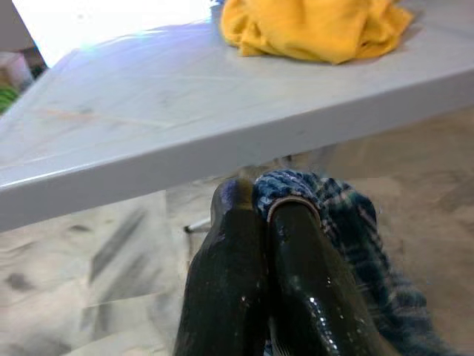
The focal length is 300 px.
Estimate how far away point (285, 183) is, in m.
0.09
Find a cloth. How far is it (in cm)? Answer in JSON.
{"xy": [333, 31], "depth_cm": 28.8}
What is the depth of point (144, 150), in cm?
22.6
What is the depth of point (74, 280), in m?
1.08
